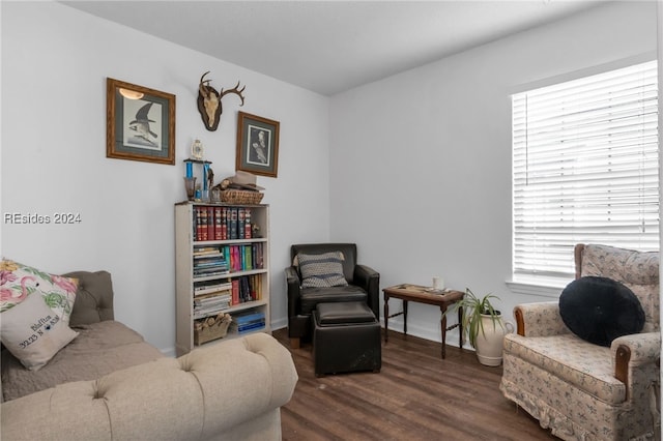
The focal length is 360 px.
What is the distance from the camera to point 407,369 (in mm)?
2844

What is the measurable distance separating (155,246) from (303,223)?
1.71 metres

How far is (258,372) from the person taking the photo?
37.0 inches

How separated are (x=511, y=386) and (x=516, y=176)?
1733mm

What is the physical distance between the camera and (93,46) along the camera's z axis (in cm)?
268

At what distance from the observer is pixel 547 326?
230 centimetres

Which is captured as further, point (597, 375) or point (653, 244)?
point (653, 244)

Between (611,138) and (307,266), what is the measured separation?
9.13ft

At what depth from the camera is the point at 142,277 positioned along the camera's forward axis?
9.63ft

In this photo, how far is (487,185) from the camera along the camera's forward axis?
3.22 m

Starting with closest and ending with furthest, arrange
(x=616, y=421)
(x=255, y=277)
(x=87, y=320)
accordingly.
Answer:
(x=616, y=421), (x=87, y=320), (x=255, y=277)

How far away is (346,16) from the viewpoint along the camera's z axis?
2730 millimetres

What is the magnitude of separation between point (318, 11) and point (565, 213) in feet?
8.18

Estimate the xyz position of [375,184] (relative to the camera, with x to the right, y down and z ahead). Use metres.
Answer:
(0.50, -0.41, 4.06)

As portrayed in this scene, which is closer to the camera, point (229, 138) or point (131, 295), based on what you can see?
point (131, 295)

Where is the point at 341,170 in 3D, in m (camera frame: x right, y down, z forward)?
(0.12, -0.63, 4.42)

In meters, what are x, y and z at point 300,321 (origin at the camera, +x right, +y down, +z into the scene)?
(-0.28, 0.93, 3.27)

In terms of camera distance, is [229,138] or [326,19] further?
[229,138]

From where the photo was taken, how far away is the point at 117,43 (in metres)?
2.80

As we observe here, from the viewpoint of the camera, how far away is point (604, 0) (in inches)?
101

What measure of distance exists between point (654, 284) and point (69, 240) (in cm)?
385

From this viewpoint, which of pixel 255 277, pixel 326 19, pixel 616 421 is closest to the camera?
pixel 616 421

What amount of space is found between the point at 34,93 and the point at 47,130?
0.81 feet
